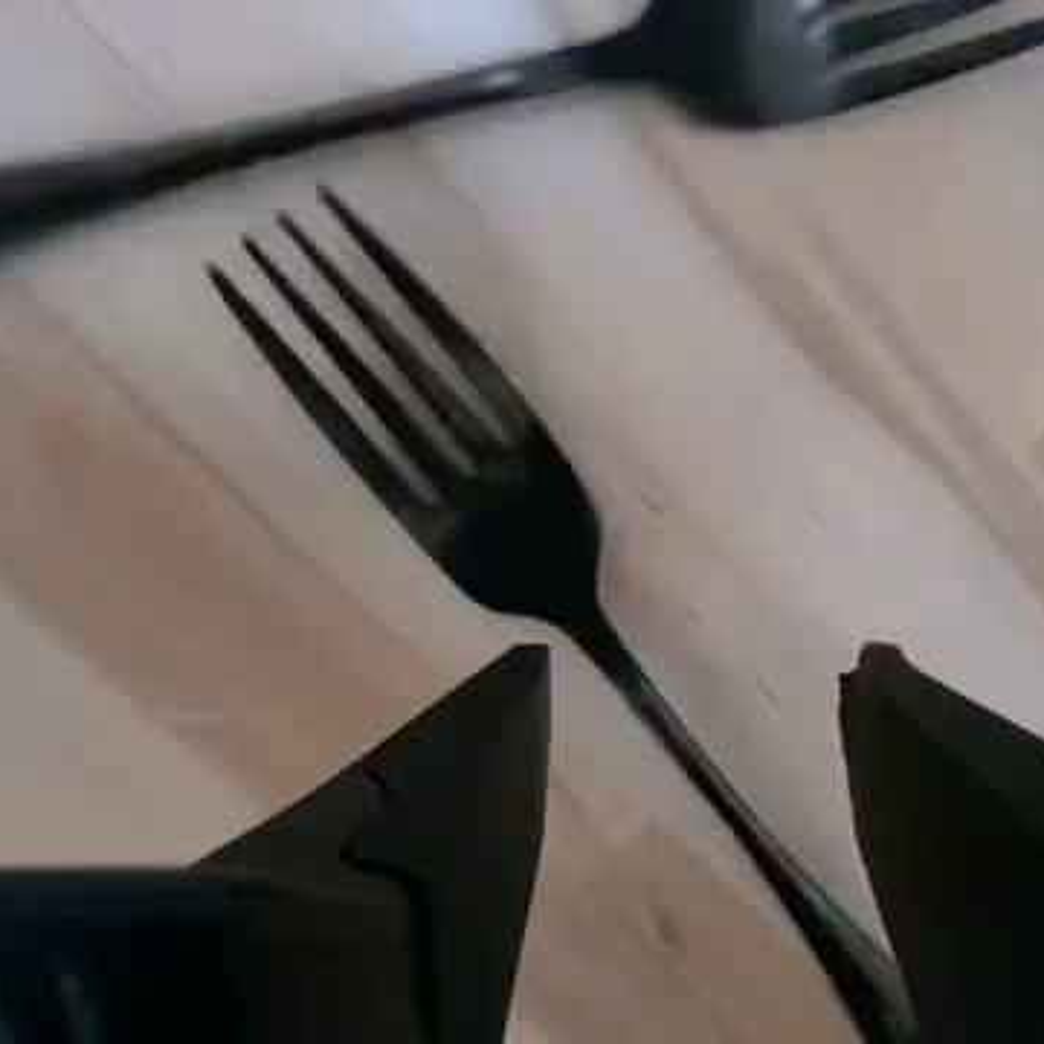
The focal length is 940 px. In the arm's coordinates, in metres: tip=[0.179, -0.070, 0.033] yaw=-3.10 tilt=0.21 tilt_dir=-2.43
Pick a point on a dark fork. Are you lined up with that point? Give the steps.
Dark fork: pixel (488, 503)
Where the gripper would land: (624, 582)
Offset right in the picture ≈ -0.021 m
Offset up in the picture ≈ 0.013 m
Picture right, in the arm's axes = (cos(yaw), sin(yaw)) = (cos(-3.10), sin(-3.10)) = (-0.999, -0.042)
Picture up, in the arm's axes = (-sin(yaw), cos(yaw)) = (0.042, -0.999)
Move = offset right × picture right + offset up × picture up = -0.021 × (-0.999, -0.042) + 0.013 × (0.042, -0.999) = (0.022, -0.012) m
New position = tip + move = (0.179, -0.070) + (0.022, -0.012) = (0.201, -0.082) m
Length of the move = √(0.022² + (-0.012)²) = 0.025 m
Lined up (within 0.02 m)? 0.025 ≥ 0.02, so no
